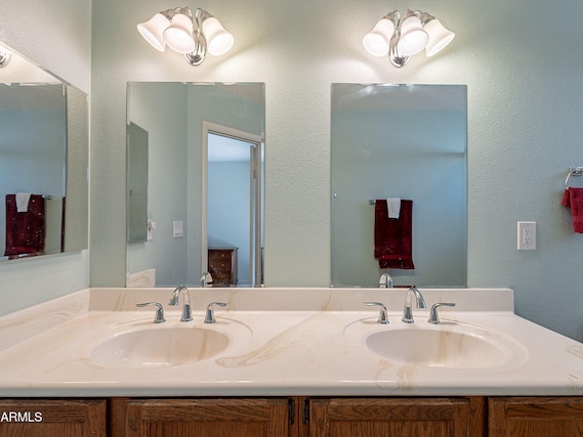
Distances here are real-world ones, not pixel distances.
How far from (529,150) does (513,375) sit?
1011 millimetres

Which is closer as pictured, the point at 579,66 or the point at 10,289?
the point at 10,289

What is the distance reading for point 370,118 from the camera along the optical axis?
1.45 m

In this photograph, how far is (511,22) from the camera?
143 centimetres

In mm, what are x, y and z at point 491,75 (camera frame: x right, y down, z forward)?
(873, -626, 1432)

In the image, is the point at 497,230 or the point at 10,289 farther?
the point at 497,230

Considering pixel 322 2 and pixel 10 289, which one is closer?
pixel 10 289

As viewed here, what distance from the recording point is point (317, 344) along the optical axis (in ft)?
3.46

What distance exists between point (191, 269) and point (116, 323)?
1.13 feet

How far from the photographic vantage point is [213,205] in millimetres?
1423

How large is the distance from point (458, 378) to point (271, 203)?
3.05 ft

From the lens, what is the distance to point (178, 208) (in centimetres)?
146

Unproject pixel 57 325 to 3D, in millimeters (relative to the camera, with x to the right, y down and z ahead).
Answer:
(-851, 392, 1218)

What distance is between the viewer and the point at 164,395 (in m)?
0.83

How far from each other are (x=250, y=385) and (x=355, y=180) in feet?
3.05

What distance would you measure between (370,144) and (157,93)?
3.14ft

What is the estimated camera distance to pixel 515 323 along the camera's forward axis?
1.26 m

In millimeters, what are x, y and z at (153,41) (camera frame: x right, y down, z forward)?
(-566, -726, 1363)

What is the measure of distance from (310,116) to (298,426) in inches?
45.2

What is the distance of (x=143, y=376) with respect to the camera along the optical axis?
0.85m

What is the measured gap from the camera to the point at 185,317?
1290 millimetres
